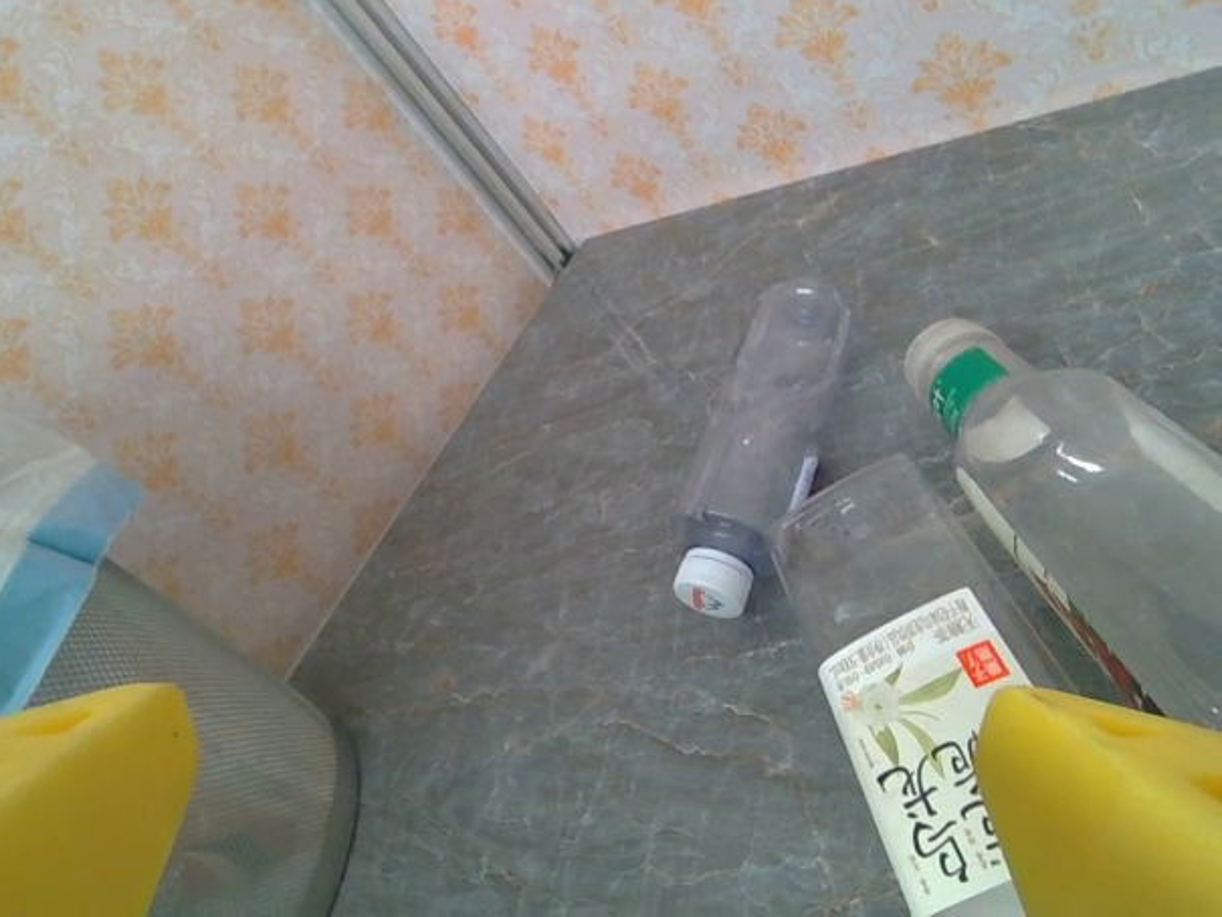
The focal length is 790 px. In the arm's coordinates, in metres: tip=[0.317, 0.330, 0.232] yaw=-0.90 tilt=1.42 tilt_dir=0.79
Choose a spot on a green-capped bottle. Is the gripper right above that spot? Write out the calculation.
Green-capped bottle: pixel (1083, 473)
Going straight down, the gripper lands: below the picture
Gap right in the picture ≈ 0.080 m
Gap up in the picture ≈ 0.132 m
Picture right, in the arm's axes = (cos(yaw), sin(yaw)) = (cos(-0.90), sin(-0.90)) = (0.622, -0.783)
Picture up, in the arm's axes = (-sin(yaw), cos(yaw)) = (0.783, 0.622)
Move = gap right × picture right + gap up × picture up = 0.080 × (0.622, -0.783) + 0.132 × (0.783, 0.622) = (0.153, 0.019) m
New position = tip + move = (0.317, 0.330) + (0.153, 0.019) = (0.470, 0.349) m
Distance to move = √(0.153² + 0.019²) = 0.154 m
Lined up (within 0.02 m)? 0.154 ≥ 0.02, so no
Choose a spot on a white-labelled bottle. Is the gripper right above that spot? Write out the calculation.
White-labelled bottle: pixel (922, 705)
Going straight down, the gripper lands: below the picture
Gap right in the picture ≈ 0.007 m
Gap up in the picture ≈ 0.083 m
Picture right, in the arm's axes = (cos(yaw), sin(yaw)) = (cos(-0.90), sin(-0.90)) = (0.622, -0.783)
Picture up, in the arm's axes = (-sin(yaw), cos(yaw)) = (0.783, 0.622)
Move = gap right × picture right + gap up × picture up = 0.007 × (0.622, -0.783) + 0.083 × (0.783, 0.622) = (0.069, 0.046) m
New position = tip + move = (0.317, 0.330) + (0.069, 0.046) = (0.386, 0.376) m
Distance to move = √(0.069² + 0.046²) = 0.083 m
Lined up (within 0.02 m)? 0.083 ≥ 0.02, so no
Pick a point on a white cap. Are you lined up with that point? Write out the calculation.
White cap: pixel (714, 582)
Going straight down, the gripper lands: below the picture
Gap right in the picture ≈ -0.057 m
Gap up in the picture ≈ 0.173 m
Picture right, in the arm's axes = (cos(yaw), sin(yaw)) = (cos(-0.90), sin(-0.90)) = (0.622, -0.783)
Picture up, in the arm's axes = (-sin(yaw), cos(yaw)) = (0.783, 0.622)
Move = gap right × picture right + gap up × picture up = -0.057 × (0.622, -0.783) + 0.173 × (0.783, 0.622) = (0.100, 0.152) m
New position = tip + move = (0.317, 0.330) + (0.100, 0.152) = (0.417, 0.482) m
Distance to move = √(0.100² + 0.152²) = 0.182 m
Lined up (within 0.02 m)? 0.182 ≥ 0.02, so no
